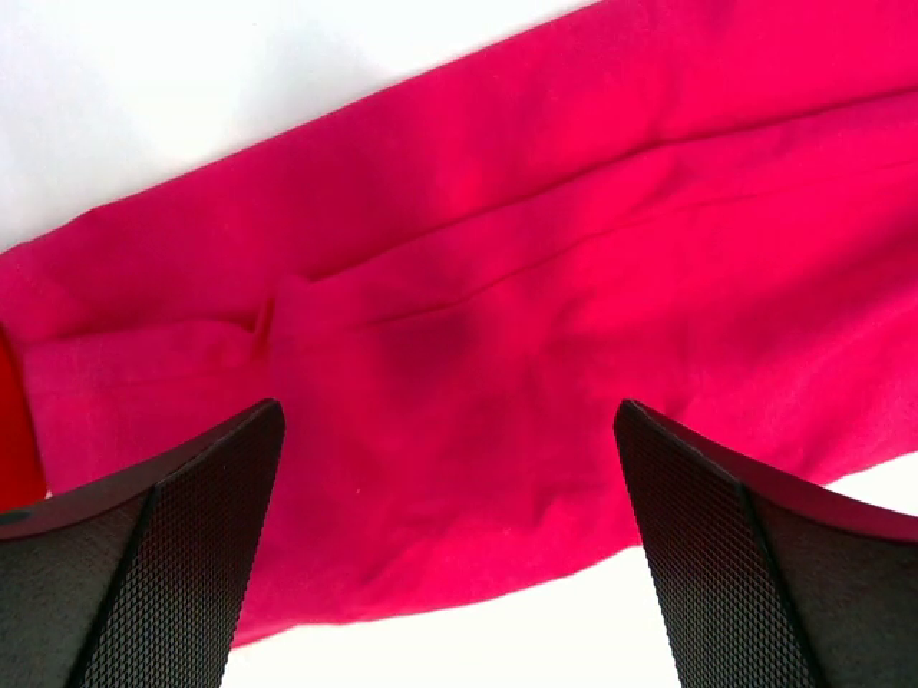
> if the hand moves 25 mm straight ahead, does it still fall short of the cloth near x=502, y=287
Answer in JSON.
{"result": true}
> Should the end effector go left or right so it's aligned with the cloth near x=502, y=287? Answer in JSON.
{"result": "right"}
